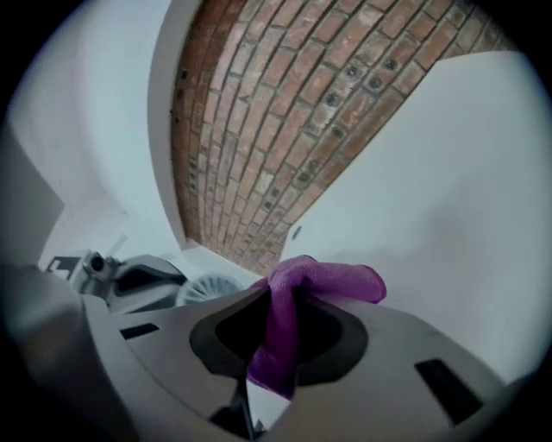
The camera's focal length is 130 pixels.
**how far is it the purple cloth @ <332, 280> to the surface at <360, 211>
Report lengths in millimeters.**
182 mm

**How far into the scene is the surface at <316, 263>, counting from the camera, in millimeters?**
101 mm

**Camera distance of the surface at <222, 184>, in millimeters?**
559 mm

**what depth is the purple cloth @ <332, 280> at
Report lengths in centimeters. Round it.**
10 cm

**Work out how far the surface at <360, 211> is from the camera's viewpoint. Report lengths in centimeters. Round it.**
22 cm

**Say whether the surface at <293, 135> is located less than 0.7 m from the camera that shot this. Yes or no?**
yes

